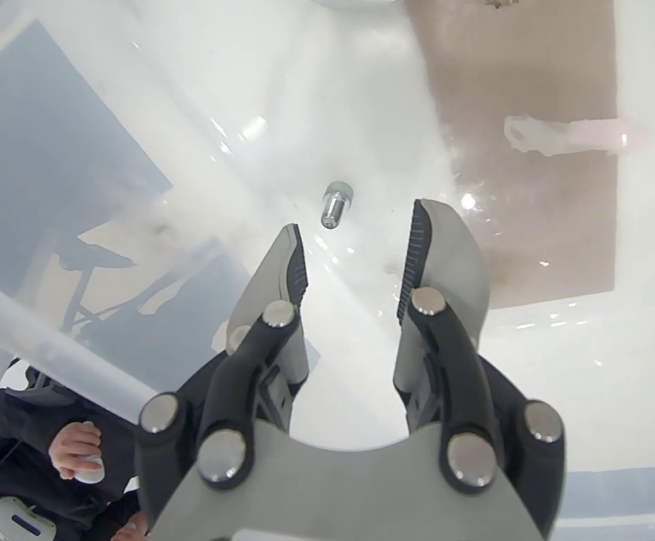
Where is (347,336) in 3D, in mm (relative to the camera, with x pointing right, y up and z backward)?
(16, -43, -233)

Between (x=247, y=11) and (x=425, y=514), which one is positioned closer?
(x=425, y=514)

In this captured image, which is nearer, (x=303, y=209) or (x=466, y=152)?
(x=466, y=152)

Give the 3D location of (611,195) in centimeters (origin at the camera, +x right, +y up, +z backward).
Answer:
(11.9, 3.1, -13.0)

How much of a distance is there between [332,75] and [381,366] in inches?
7.97

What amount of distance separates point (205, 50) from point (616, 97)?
0.146 m

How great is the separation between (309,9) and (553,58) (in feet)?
0.269

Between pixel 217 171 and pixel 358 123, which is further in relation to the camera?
pixel 217 171

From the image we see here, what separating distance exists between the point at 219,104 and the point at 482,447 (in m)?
0.136

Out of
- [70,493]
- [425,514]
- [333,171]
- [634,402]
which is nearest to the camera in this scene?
[425,514]

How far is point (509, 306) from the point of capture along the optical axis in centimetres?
18.9

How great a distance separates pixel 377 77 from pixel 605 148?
3.57 inches

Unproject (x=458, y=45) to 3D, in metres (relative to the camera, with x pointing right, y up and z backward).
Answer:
(0.044, 0.074, -0.100)

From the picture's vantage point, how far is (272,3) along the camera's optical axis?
99 millimetres

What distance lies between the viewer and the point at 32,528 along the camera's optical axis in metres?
0.775

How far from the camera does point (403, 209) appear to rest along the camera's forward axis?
0.152 metres

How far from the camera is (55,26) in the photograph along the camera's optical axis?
0.112 m

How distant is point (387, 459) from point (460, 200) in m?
0.114

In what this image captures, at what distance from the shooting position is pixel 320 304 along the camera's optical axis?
8.34 inches

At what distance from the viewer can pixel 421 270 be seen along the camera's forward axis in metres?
0.101

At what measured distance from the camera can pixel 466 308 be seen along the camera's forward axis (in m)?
0.092

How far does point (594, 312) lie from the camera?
0.597 feet

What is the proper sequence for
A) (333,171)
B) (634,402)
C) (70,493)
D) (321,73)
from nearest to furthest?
(321,73), (333,171), (634,402), (70,493)
